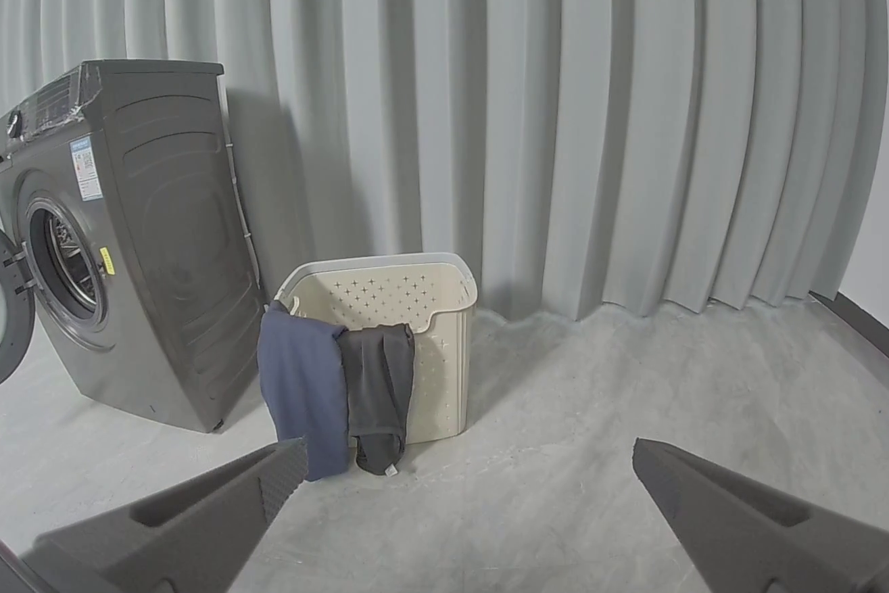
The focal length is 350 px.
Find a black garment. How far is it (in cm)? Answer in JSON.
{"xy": [376, 359], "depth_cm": 56.6}
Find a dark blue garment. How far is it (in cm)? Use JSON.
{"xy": [300, 362], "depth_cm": 54.1}
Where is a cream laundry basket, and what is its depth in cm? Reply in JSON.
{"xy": [426, 290], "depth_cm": 83.2}
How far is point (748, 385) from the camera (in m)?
0.811
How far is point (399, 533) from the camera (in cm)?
53.9
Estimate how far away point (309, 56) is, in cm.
80.8
